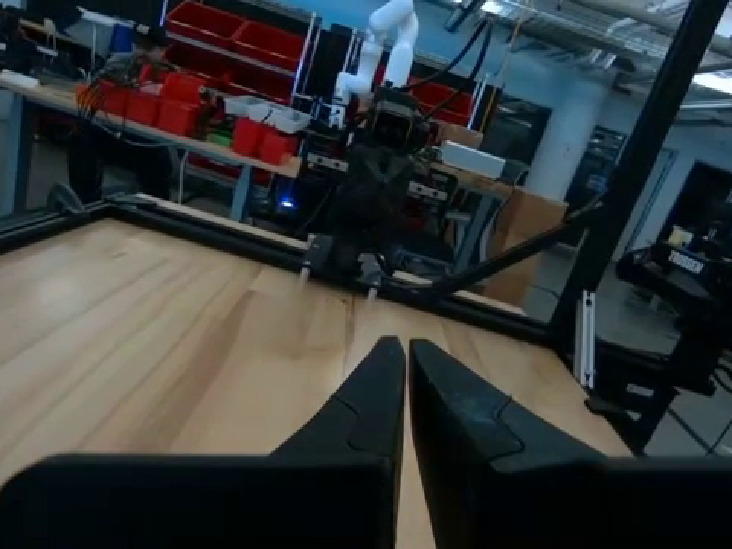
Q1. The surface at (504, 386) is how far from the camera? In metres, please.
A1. ~0.608 m

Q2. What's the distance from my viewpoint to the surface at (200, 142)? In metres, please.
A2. ~2.285 m

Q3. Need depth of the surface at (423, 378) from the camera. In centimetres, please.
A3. ~9.0 cm

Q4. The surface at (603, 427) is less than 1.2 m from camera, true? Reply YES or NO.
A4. YES

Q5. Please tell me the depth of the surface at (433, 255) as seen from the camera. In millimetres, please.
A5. ~2792 mm

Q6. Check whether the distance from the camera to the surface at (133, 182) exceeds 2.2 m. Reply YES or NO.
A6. YES

